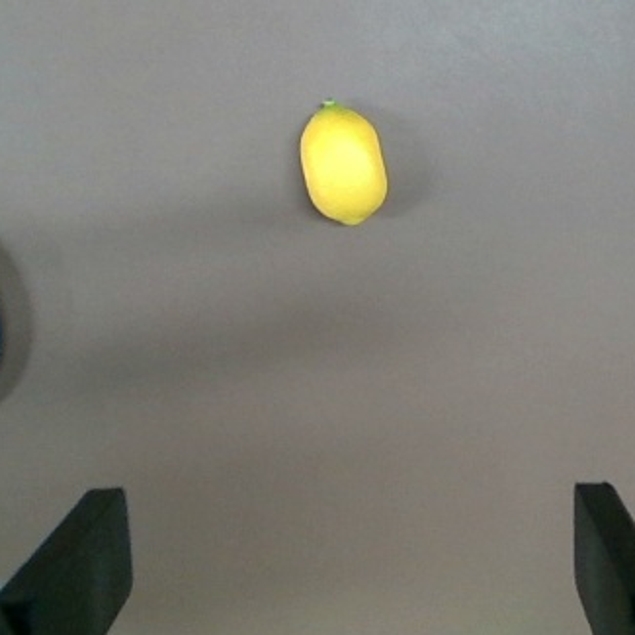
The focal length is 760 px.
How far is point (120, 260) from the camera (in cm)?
60.5
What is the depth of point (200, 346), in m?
0.617
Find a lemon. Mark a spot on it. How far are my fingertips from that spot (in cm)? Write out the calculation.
Where the fingertips would meet: pixel (353, 495), depth ~ 16.4 cm
Lemon: pixel (340, 147), depth ~ 53.8 cm
Forward = object depth - fingertip depth = 53.8 - 16.4 = 37.4 cm
Right of the fingertips ~ -3.3 cm
Down from the fingertips ~ -11.1 cm
Total distance = sqrt(forward**2 + right**2 + down**2) = sqrt(37.4**2 + (-3.3)**2 + (-11.1)**2) = 39.2 cm
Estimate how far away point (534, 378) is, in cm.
62.4
